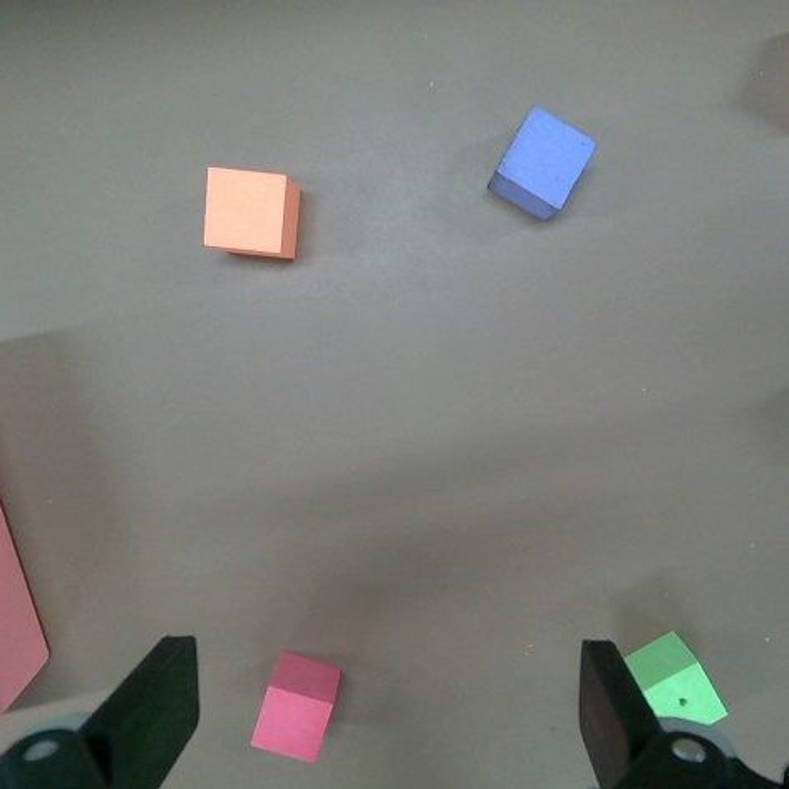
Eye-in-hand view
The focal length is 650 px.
estimated width of the red cube seen at (297, 707)	6 centimetres
